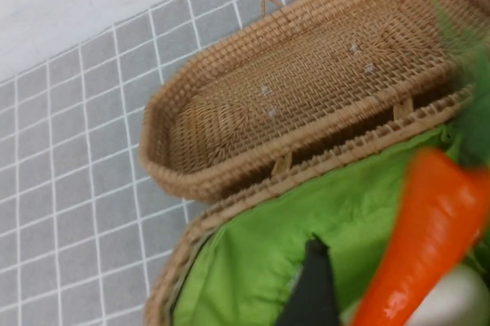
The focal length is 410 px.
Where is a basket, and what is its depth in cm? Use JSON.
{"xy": [310, 75], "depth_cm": 35.2}
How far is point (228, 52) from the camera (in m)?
0.380
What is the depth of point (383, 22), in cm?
35.0
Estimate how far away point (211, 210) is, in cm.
23.6
